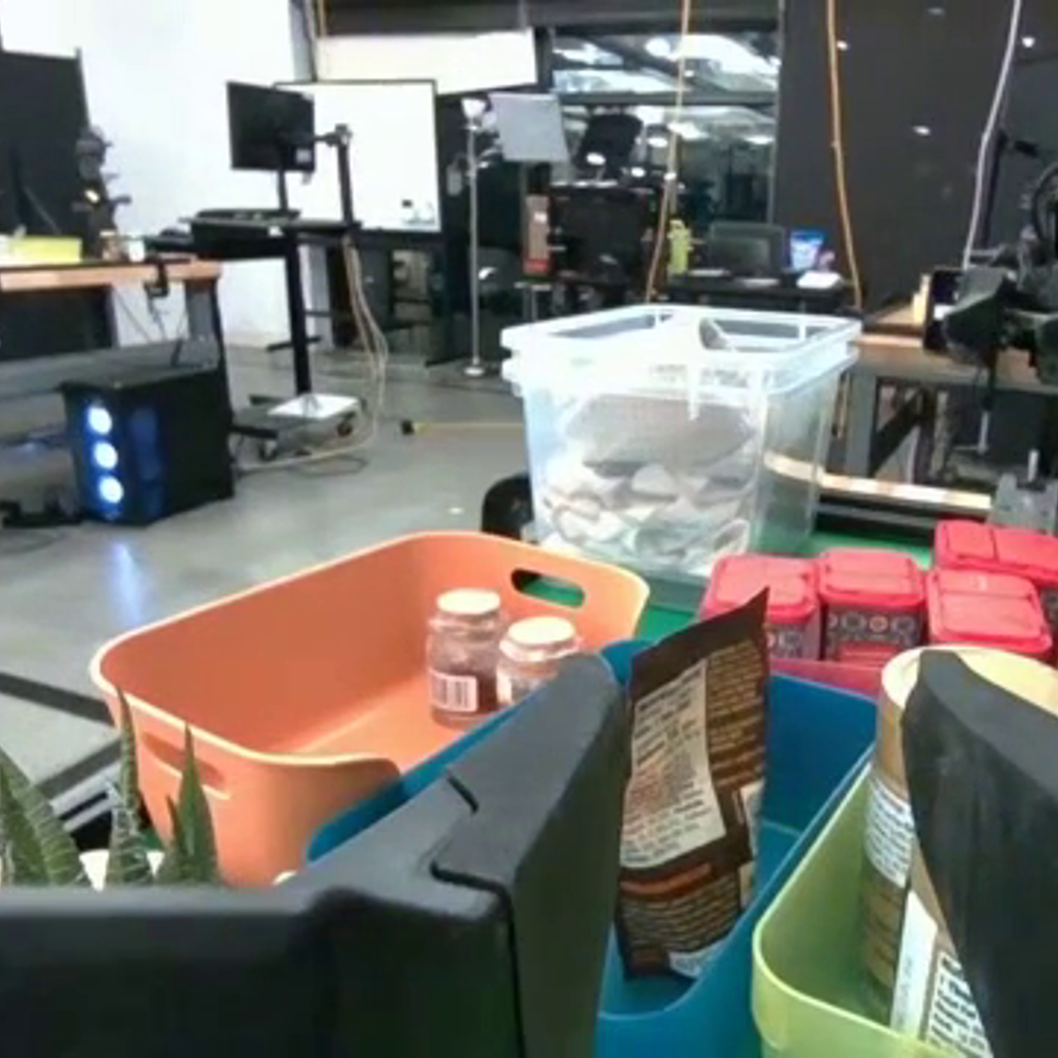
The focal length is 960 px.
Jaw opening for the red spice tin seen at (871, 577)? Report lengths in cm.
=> 4.5 centimetres
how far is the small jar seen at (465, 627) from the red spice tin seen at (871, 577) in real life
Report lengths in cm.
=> 19.1 centimetres
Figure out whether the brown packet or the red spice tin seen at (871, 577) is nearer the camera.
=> the brown packet
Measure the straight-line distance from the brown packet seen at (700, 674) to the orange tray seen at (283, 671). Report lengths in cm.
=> 26.9 centimetres
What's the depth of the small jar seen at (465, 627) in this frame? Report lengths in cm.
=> 44.2 centimetres
